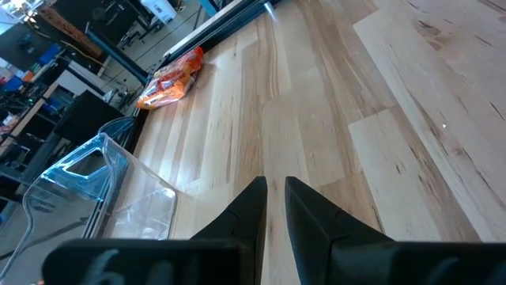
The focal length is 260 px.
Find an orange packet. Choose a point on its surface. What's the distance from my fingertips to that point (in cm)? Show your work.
Where the fingertips would meet: at (278, 189), depth ~ 11.0 cm
Orange packet: at (171, 79), depth ~ 46.9 cm
Ahead = object depth - fingertip depth = 46.9 - 11.0 = 35.9 cm
Right of the fingertips ~ -16.4 cm
Down from the fingertips ~ -13.9 cm
Distance = sqrt(ahead**2 + right**2 + down**2) = sqrt(35.9**2 + (-16.4)**2 + (-13.9)**2) = 41.8 cm
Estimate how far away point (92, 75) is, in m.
4.32
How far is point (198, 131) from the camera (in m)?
0.38
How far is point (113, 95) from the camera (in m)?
4.05
